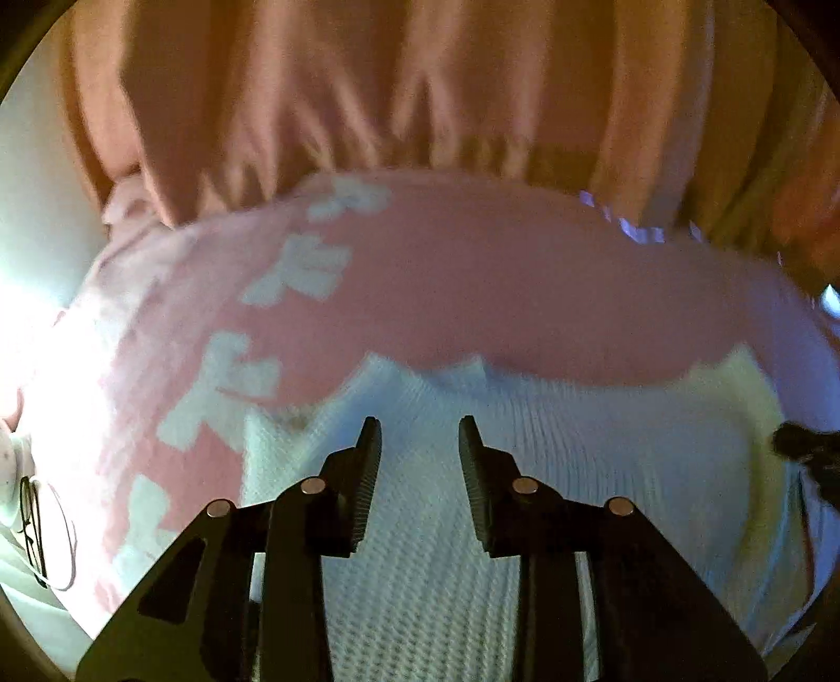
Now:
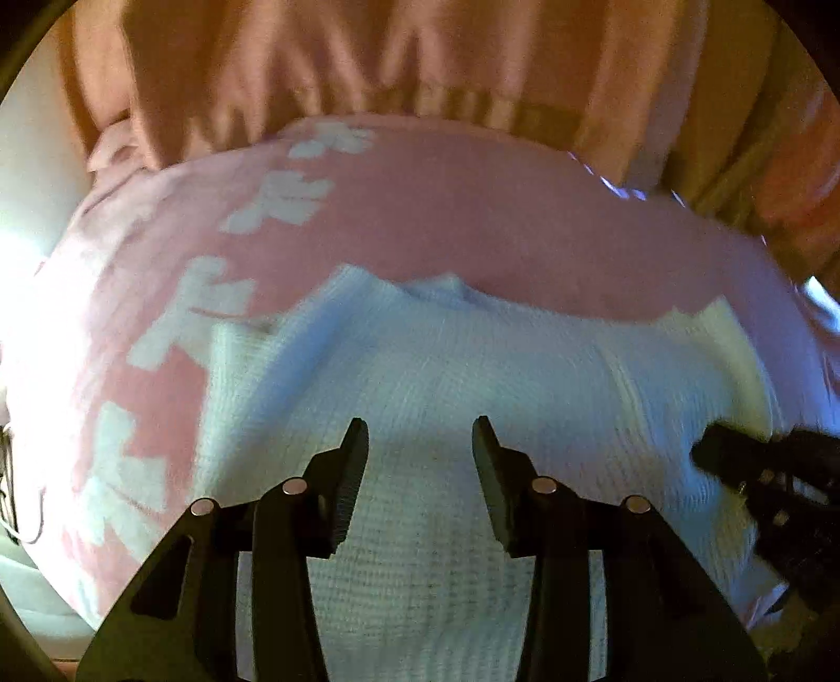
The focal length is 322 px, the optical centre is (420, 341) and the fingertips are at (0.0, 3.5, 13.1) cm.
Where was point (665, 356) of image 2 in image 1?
[687, 417]
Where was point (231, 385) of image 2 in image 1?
[267, 482]
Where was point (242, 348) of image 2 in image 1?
[274, 442]
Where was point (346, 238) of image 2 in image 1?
[367, 314]
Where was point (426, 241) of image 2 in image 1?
[448, 315]
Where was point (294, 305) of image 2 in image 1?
[322, 396]
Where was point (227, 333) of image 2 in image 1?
[257, 421]
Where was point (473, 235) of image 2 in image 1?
[495, 305]
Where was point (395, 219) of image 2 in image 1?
[416, 292]
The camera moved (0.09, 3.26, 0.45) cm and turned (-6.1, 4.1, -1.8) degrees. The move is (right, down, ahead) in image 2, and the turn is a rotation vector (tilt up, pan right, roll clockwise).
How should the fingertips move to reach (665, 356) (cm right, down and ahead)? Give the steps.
Match in image 1: (687, 417)
Lens distortion: too large to triangulate
Depth by eye ≈ 19.6 cm
Right of the camera ≈ 19.1 cm
Down from the camera ≈ 1.2 cm
From the fingertips = (right, down, depth) - fingertips = (19.1, 1.2, 19.6) - (0.0, 3.5, 13.1) = (19.1, -2.3, 6.5) cm
Is that point where the fingertips would close? no
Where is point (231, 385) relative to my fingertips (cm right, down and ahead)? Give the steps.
Match in image 1: (267, 482)
Lens distortion: too large to triangulate
Depth by eye ≈ 15.2 cm
Right of the camera ≈ -10.3 cm
Down from the camera ≈ 2.4 cm
From the fingertips = (right, down, depth) - fingertips = (-10.3, 2.4, 15.2) - (0.0, 3.5, 13.1) = (-10.3, -1.1, 2.1) cm
Is that point where the fingertips would close? no
